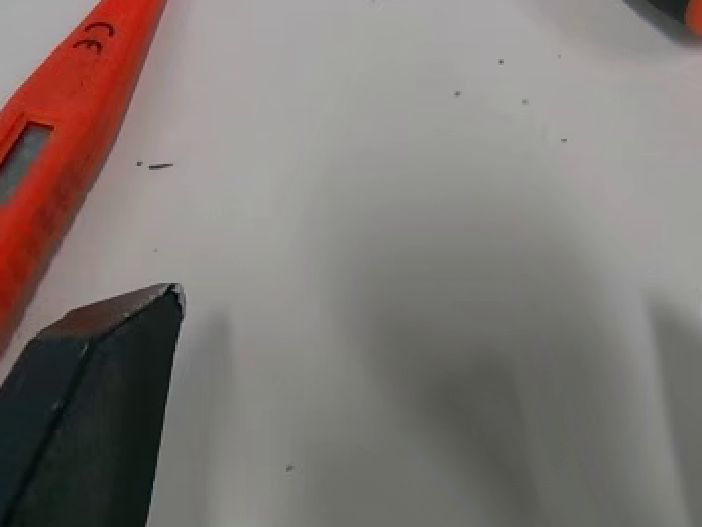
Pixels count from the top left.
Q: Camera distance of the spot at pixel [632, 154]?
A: The camera is 13.3 cm from the spot at pixel [632, 154].
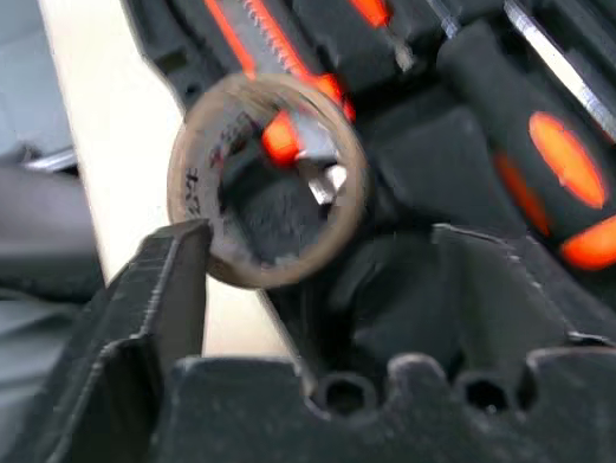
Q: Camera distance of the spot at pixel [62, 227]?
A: The camera is 36.6 cm from the spot at pixel [62, 227].
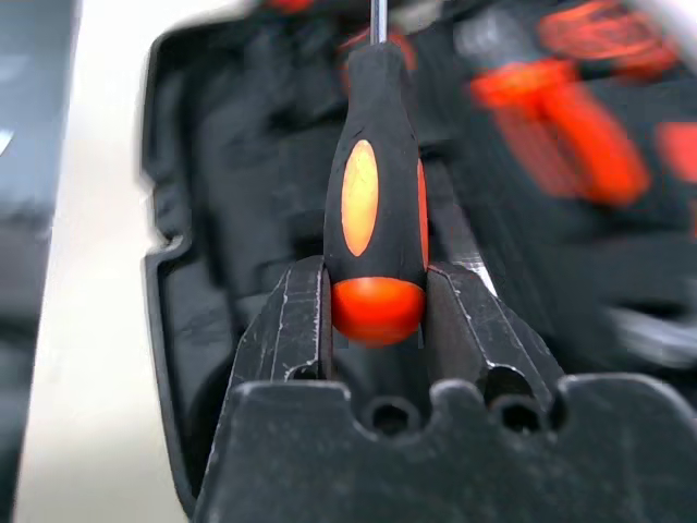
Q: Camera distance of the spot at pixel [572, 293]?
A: The camera is 15.2 cm from the spot at pixel [572, 293].
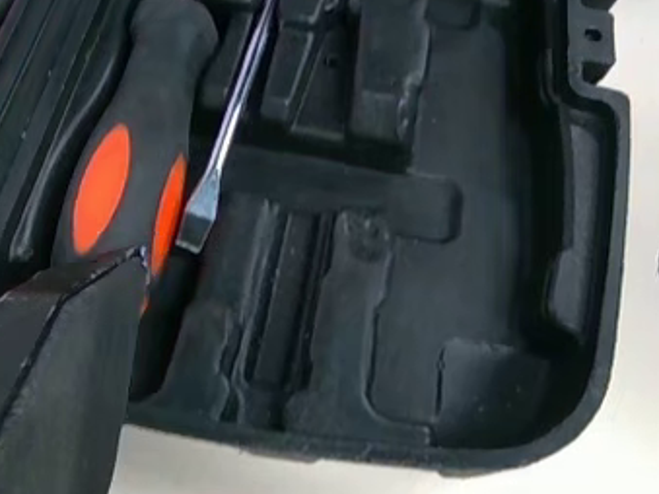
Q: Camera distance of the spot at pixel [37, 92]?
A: The camera is 18.0 cm from the spot at pixel [37, 92].
